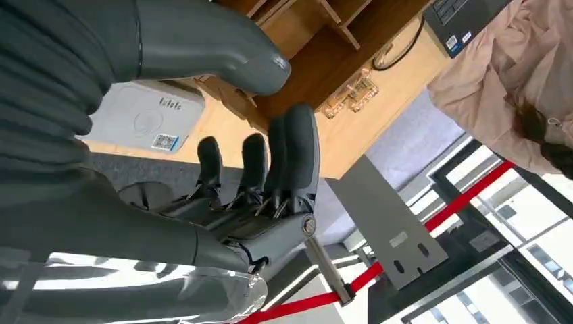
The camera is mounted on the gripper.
Q1. Check: the spot at (486, 116) nearer than 100 cm to camera? (Y/N)
A1. Y

Q2. How far apart, point to point, are the spot at (486, 116) and the spot at (428, 182), in cm?
A2. Roughly 271.2 cm

Q3. How far is the spot at (428, 182) from where the picture was taken, in cm?
A3. Roughly 321.4 cm

